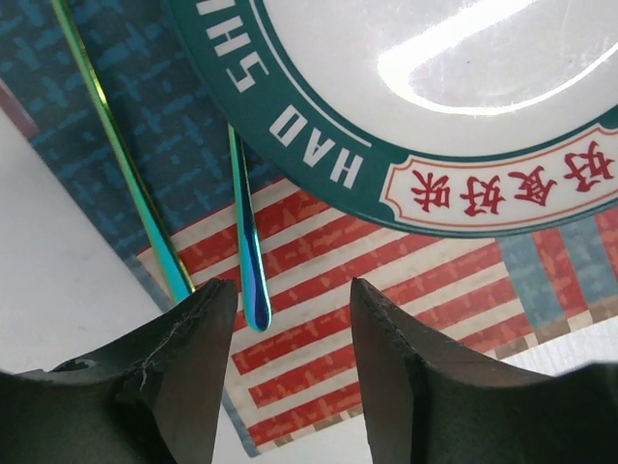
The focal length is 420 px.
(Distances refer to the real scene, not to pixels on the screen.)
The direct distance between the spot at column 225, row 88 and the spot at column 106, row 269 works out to 9.9 cm.
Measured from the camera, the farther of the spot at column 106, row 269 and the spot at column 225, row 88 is the spot at column 106, row 269.
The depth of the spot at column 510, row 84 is 14.3 cm.
